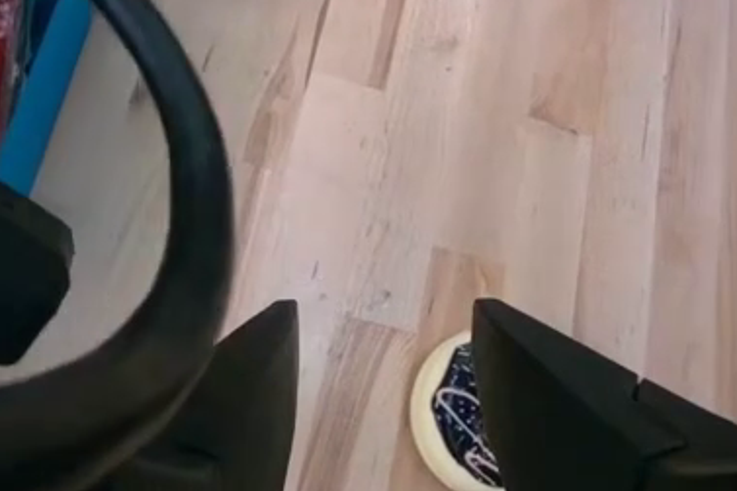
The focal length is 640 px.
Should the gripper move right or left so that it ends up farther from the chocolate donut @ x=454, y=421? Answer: Left
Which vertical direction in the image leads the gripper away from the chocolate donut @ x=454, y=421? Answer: Up
